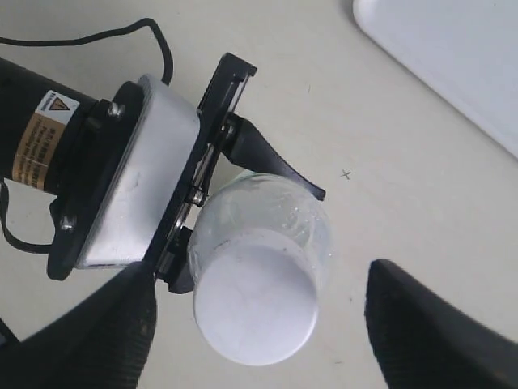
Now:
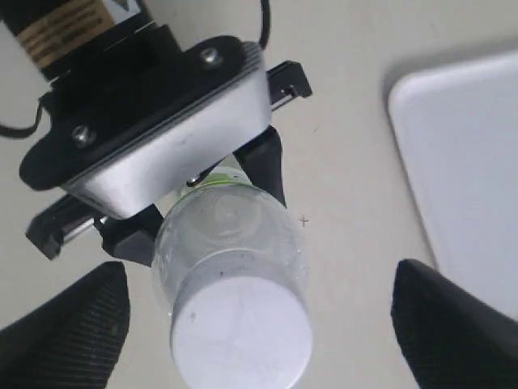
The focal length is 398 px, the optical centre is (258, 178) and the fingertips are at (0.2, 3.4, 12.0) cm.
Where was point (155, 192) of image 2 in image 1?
[145, 232]
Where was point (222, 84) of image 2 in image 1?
[136, 124]
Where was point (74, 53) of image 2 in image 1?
[52, 163]
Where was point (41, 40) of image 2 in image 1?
[27, 170]
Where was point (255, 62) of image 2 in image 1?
[149, 91]
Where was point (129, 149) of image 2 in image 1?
[100, 214]
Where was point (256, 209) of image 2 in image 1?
[255, 193]
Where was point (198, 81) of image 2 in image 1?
[119, 132]
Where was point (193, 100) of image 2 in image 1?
[123, 151]
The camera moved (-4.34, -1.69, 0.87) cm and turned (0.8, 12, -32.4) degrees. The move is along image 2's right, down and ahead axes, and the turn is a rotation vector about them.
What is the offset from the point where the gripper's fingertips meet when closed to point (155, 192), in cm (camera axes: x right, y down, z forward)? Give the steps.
Match in image 1: (145, 232)
Lens distortion: small
Corrected for the turn = (145, 232) rotated by (-0.8, -12, 32.4) degrees = (37, 143)
Disparity in x = 37 - 155 = -118 px
Pixels from centre = 37 - 258 = -221 px
Depth = (focal length * move right - pixels from centre * move ahead) / disparity = (398 * (-4.34) - (-221) * 0.87) / (-118) = (-1727.32 - (-192.27)) / (-118) = -1535.05 / (-118) = 13.0 cm
Right of the camera = (x - centre x) * depth / focal length = (155 - 258) * 13.0 / 398 = -3.4 cm
Down from the camera = (y - centre y) * depth / focal length = (192 - 178) * 13.0 / 398 = 0.5 cm
Offset = (right, down, depth) - fingertips = (-3.4, 0.5, 13.0) - (0.2, 3.4, 12.0) = (-3.6, -2.9, 1.0) cm
Would closing now pinch that exact spot? no
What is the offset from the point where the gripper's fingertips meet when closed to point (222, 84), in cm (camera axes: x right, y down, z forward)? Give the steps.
Match in image 1: (136, 124)
Lens distortion: small
Corrected for the turn = (136, 124) rotated by (-0.8, -12, 32.4) degrees = (95, 40)
Disparity in x = 95 - 222 = -127 px
Pixels from centre = 95 - 258 = -163 px
Depth = (focal length * move right - pixels from centre * move ahead) / disparity = (398 * (-4.34) - (-163) * 0.87) / (-127) = (-1727.32 - (-141.81)) / (-127) = -1585.51 / (-127) = 12.5 cm
Right of the camera = (x - centre x) * depth / focal length = (222 - 258) * 12.5 / 398 = -1.1 cm
Down from the camera = (y - centre y) * depth / focal length = (84 - 178) * 12.5 / 398 = -3.0 cm
Offset = (right, down, depth) - fingertips = (-1.1, -3.0, 12.5) - (0.2, 3.4, 12.0) = (-1.3, -6.4, 0.5) cm
Would closing now pinch that exact spot? no
